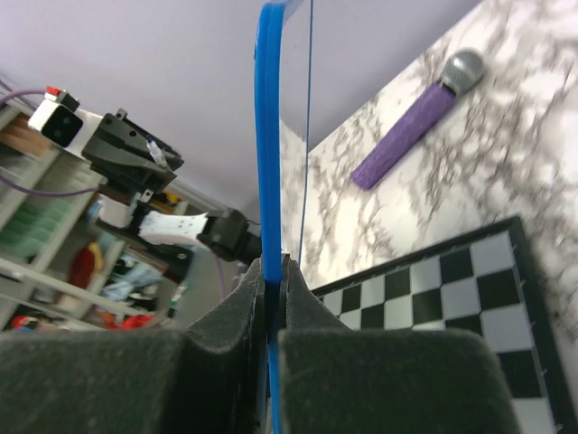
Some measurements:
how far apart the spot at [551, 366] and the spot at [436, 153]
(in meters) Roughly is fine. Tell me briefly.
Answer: My estimate is 0.31 m.
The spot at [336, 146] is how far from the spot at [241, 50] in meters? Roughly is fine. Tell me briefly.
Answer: I get 0.27 m.
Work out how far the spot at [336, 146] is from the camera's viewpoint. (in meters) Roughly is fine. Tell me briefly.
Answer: Estimated at 0.74 m.
